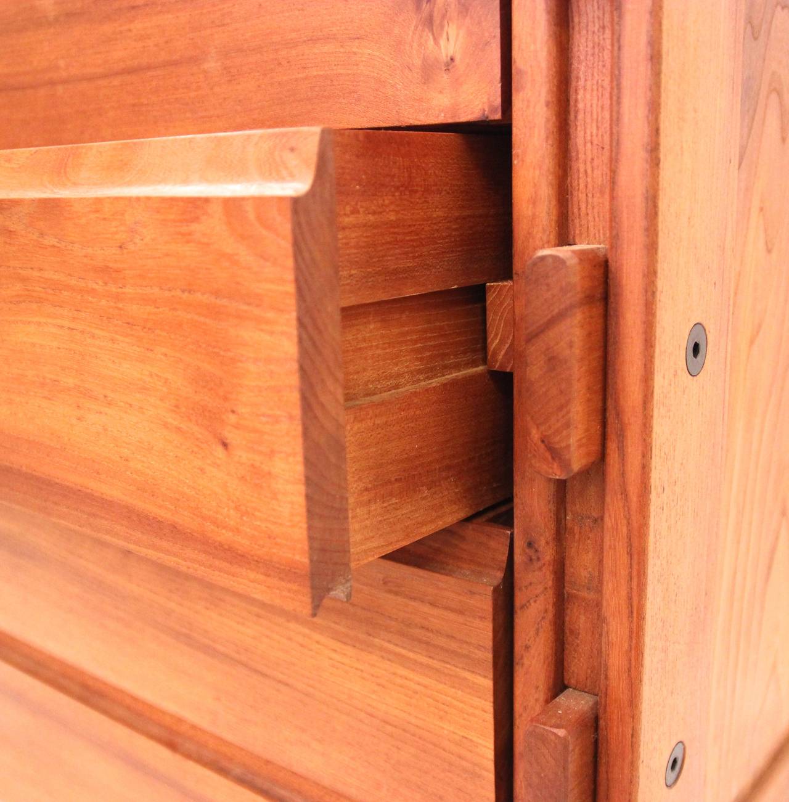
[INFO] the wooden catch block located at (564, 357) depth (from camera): 39 cm.
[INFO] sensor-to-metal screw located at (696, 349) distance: 43 cm.
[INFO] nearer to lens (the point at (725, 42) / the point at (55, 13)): The point at (725, 42).
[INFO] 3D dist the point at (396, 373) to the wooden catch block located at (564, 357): 5 cm.
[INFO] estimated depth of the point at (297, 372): 34 cm.
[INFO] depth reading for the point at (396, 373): 42 cm.
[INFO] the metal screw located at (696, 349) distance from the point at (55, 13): 27 cm.
